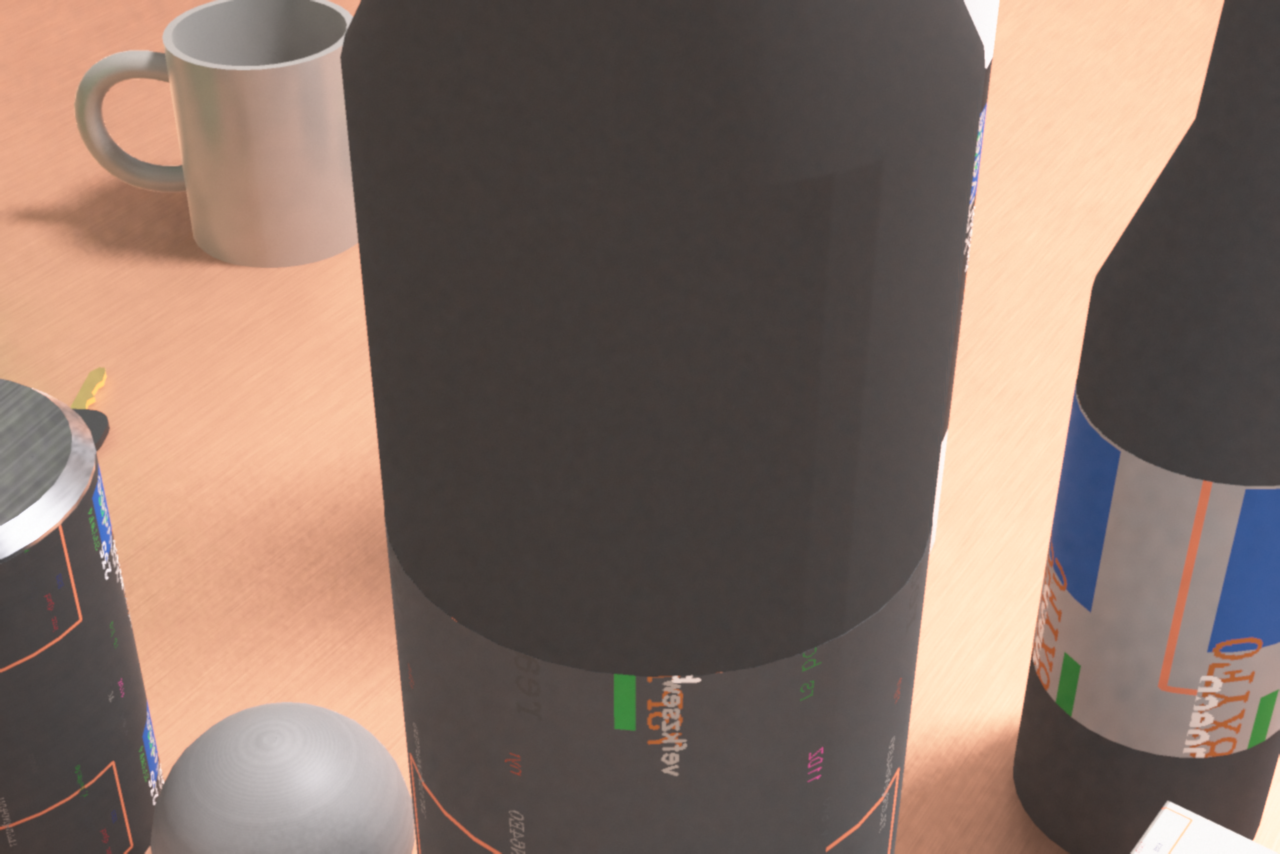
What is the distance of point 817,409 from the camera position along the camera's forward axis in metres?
0.24

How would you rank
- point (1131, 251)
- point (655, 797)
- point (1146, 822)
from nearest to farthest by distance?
point (655, 797)
point (1131, 251)
point (1146, 822)

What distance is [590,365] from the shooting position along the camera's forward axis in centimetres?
23.5

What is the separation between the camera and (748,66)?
21.9 centimetres

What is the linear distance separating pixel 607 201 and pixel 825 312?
0.109ft

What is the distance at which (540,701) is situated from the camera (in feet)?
0.89

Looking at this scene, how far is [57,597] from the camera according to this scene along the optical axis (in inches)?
14.92

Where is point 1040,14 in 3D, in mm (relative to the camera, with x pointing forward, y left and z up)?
(853, -184, 189)

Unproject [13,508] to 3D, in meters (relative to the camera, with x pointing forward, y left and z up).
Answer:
(0.370, 0.124, -0.016)

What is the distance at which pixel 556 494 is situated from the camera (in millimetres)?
249

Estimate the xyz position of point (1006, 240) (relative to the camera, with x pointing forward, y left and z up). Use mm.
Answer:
(682, -134, 68)

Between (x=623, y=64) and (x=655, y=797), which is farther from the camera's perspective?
(x=655, y=797)

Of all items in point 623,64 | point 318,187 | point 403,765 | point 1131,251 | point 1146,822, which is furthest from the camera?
point 318,187

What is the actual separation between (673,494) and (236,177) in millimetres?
434

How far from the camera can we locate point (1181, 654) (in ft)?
1.30

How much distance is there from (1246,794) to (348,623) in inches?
9.26

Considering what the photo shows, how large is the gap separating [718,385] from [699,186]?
2.9cm

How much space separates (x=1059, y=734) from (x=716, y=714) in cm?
18.2

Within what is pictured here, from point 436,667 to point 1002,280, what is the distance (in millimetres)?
415

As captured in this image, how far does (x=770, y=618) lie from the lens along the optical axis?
0.860 ft

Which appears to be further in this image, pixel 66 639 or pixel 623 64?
pixel 66 639

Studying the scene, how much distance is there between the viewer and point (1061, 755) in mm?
430

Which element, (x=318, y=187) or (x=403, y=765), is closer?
(x=403, y=765)
